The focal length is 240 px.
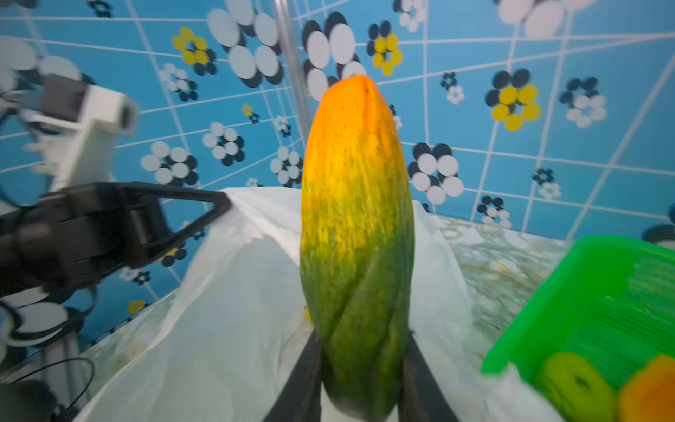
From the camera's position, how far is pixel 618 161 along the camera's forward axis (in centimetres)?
43.8

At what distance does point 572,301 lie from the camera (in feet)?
1.163

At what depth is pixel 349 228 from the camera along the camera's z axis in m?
0.069

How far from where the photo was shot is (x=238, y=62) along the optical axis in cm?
65.8

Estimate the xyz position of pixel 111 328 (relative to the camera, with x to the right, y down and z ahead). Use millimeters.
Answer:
(-552, 261, 530)

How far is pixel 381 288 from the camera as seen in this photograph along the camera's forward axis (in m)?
0.069

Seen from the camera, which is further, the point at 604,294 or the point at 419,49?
the point at 419,49

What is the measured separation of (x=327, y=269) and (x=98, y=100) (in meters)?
0.241

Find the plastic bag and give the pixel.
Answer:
(234,292)

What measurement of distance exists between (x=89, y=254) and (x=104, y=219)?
24mm

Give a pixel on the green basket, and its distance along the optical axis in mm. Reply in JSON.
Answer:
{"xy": [602, 292], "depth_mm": 384}

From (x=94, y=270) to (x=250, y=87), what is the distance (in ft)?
2.158

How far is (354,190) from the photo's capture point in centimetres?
7.0

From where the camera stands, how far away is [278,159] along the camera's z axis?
0.817m

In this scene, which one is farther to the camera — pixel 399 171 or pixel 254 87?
pixel 254 87

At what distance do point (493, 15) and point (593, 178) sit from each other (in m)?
0.362

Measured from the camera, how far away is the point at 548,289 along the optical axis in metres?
0.307

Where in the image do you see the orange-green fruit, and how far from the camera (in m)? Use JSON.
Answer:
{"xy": [356, 219], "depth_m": 0.069}

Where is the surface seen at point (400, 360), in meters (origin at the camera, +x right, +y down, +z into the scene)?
(0.014, 0.046, 0.075)

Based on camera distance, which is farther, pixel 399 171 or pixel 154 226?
pixel 154 226
